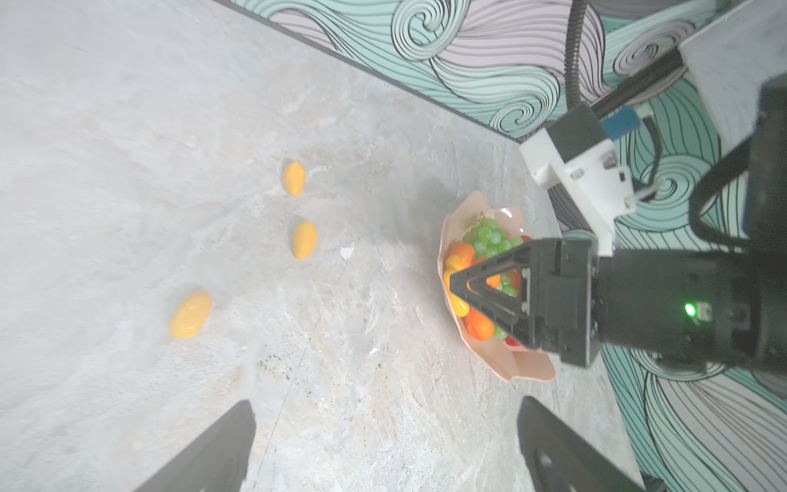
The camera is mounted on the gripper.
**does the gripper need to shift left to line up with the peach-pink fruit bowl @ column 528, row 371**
no

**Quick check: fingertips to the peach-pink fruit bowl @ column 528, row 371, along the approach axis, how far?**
~187 millimeters

